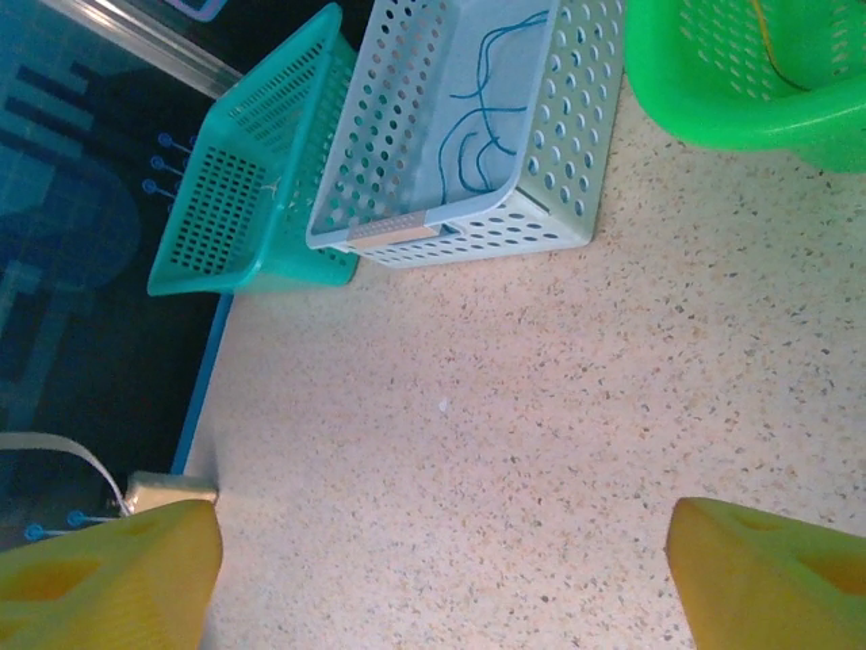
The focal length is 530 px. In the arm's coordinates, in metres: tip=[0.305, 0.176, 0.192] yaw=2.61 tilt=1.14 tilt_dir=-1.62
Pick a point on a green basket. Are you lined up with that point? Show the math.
Green basket: pixel (731, 109)
Where the gripper would land if lowered vertically: (770, 566)
Error right in the picture ~ 0.054 m (measured in the arm's xy plane; from this camera angle, the point appears left of the landing spot)
Error up in the picture ~ 0.128 m
Picture right, in the arm's axes = (cos(yaw), sin(yaw)) = (cos(2.61), sin(2.61)) = (-0.862, 0.507)
Picture up, in the arm's axes = (-sin(yaw), cos(yaw)) = (-0.507, -0.862)
Move = error right * picture right + error up * picture up = 0.054 * (-0.862, 0.507) + 0.128 * (-0.507, -0.862) = (-0.111, -0.083) m
Goal = tip + move = (0.305, 0.176) + (-0.111, -0.083) = (0.194, 0.093) m
Length of the move = sqrt((-0.111)**2 + (-0.083)**2) = 0.139 m
Lined up (within 0.02 m)? 0.139 >= 0.02, so no
